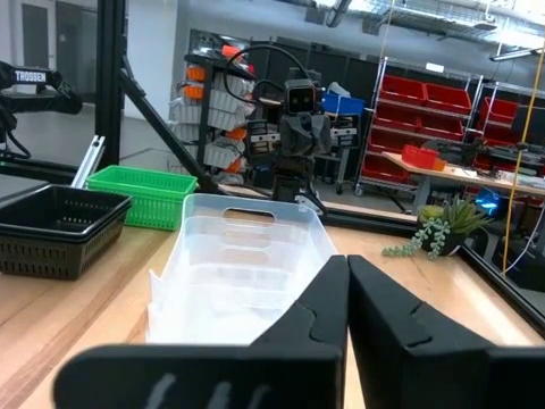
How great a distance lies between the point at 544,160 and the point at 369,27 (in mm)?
2459

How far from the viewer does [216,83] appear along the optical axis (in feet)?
8.41

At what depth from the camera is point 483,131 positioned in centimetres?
400.1

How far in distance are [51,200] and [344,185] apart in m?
3.84

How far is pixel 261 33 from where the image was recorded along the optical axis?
4250 mm

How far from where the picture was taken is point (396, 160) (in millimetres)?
2545

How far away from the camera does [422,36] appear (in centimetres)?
424.8

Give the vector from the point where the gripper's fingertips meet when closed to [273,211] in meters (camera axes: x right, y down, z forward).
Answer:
(-0.020, -0.011, 0.303)

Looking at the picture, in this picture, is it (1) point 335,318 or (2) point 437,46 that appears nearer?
(1) point 335,318

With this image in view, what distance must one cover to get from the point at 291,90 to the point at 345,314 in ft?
1.81

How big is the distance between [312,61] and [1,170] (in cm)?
383.1

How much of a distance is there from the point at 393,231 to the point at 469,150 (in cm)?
272.9

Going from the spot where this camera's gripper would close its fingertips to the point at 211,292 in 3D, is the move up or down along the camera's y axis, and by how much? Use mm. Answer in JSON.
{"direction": "down", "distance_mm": 77}

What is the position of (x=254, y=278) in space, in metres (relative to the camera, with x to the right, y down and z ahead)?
(-0.019, 0.086, 0.430)

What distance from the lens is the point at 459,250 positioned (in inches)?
26.54

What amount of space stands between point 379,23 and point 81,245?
4625 mm

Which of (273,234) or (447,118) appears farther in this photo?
(447,118)

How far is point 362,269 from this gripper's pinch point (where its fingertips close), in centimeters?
1.7

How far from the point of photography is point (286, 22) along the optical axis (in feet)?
13.89

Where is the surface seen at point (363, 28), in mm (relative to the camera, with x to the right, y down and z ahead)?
(1080, -2066, 4240)

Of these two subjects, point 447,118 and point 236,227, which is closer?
point 236,227

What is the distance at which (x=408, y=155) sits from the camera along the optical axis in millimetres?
2472

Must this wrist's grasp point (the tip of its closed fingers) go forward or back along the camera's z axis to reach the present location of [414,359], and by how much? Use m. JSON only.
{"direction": "back", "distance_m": 0.055}

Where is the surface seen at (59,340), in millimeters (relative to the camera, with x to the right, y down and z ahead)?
(-187, 120, 342)

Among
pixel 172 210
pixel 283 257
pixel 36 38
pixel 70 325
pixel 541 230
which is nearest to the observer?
pixel 70 325

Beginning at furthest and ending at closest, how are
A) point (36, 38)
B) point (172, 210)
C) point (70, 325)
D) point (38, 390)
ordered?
point (36, 38) → point (172, 210) → point (70, 325) → point (38, 390)

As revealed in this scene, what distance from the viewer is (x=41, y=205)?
0.52m
